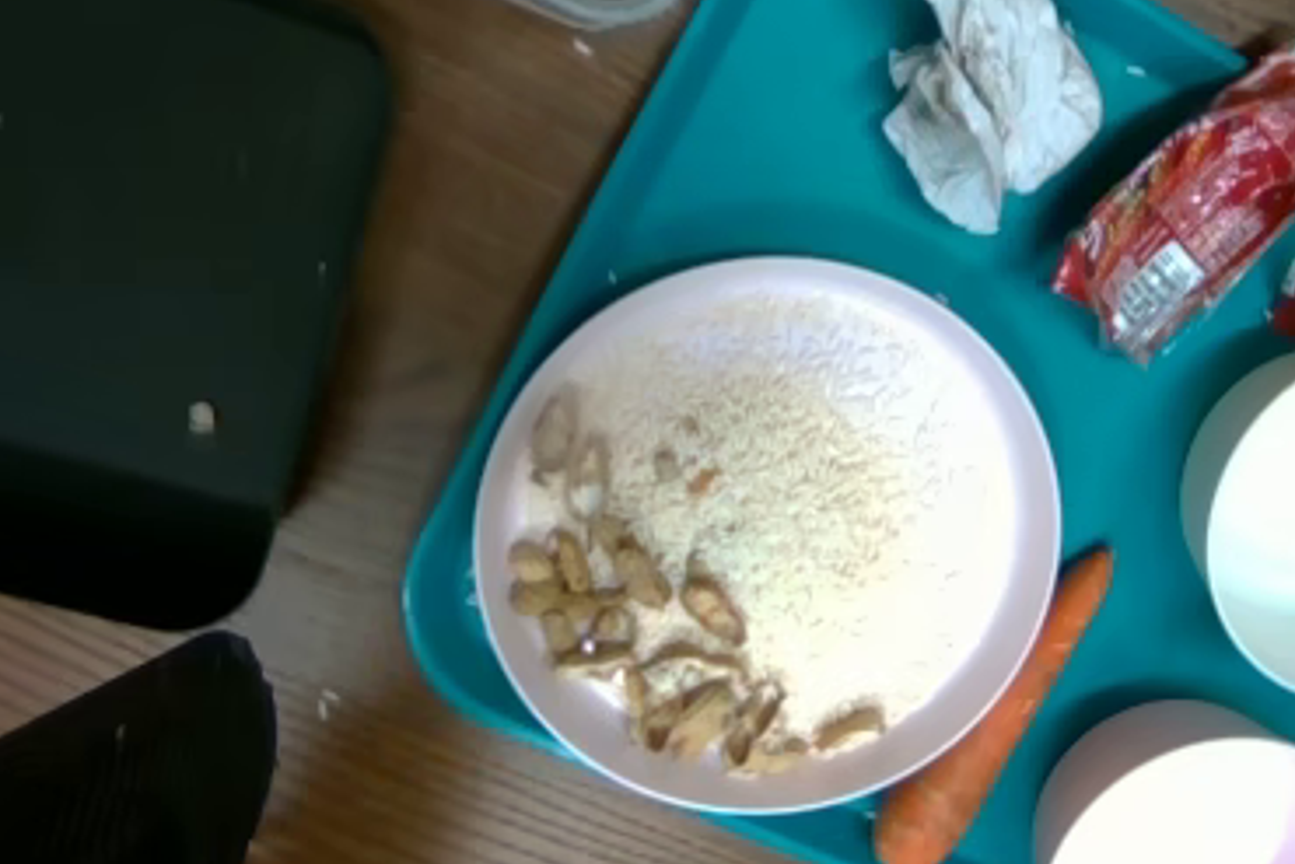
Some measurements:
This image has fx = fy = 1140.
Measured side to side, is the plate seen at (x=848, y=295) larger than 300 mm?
No
